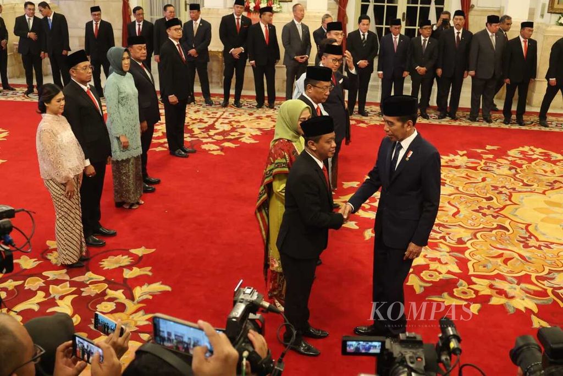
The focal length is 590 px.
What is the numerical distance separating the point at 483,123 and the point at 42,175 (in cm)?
703

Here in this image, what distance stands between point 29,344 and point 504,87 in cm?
1056

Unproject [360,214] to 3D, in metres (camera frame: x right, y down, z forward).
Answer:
(0.77, 0.26, 5.70)

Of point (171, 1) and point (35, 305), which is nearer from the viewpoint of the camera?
point (35, 305)

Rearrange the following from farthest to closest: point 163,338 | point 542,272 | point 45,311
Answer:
point 542,272 → point 45,311 → point 163,338

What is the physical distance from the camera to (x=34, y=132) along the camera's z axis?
8102 millimetres

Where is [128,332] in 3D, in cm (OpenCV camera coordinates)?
(-55, 52, 211)

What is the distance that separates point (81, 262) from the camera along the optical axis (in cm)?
456

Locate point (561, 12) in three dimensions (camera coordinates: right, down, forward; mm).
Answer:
(4695, -2940, 9844)

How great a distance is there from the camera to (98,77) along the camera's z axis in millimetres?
10359

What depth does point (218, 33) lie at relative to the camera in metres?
11.0

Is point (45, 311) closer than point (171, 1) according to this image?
Yes

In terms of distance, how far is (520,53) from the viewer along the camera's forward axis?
29.7ft

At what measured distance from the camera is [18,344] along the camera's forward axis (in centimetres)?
196

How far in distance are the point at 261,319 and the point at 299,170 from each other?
46.9 inches

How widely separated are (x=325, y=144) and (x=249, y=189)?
3.03m

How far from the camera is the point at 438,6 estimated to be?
12.0 meters

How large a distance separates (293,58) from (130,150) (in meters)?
4.97

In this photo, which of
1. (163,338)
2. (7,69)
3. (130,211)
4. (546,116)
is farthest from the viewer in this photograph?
(7,69)

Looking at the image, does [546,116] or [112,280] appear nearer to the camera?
[112,280]

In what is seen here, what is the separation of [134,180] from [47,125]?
60.6 inches

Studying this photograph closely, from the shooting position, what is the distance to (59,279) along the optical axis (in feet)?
14.3

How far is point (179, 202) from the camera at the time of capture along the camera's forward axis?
5852 millimetres
